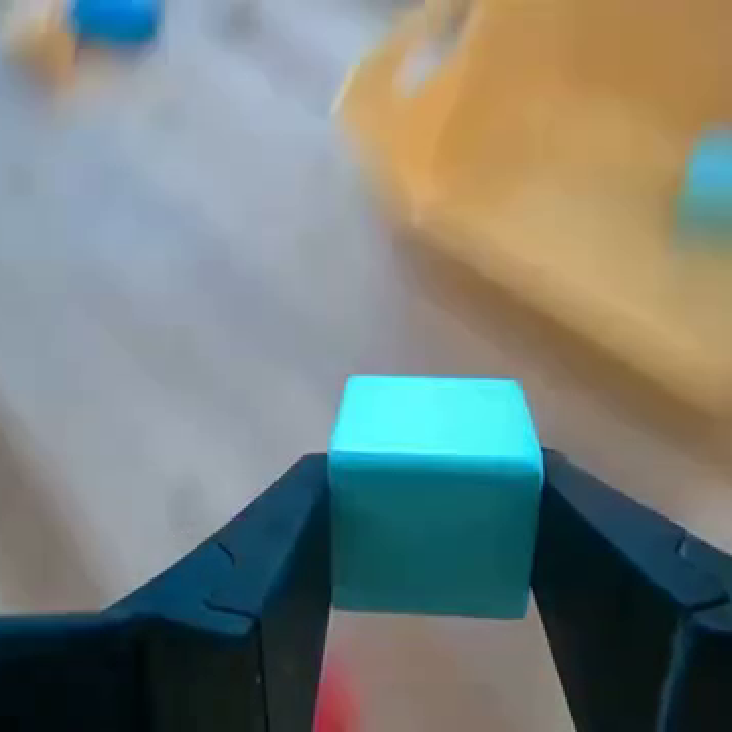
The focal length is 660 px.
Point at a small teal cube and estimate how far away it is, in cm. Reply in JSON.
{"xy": [434, 450], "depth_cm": 9.1}
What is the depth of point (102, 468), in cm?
27.8
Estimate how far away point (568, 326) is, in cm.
27.4
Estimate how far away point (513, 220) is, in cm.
30.0
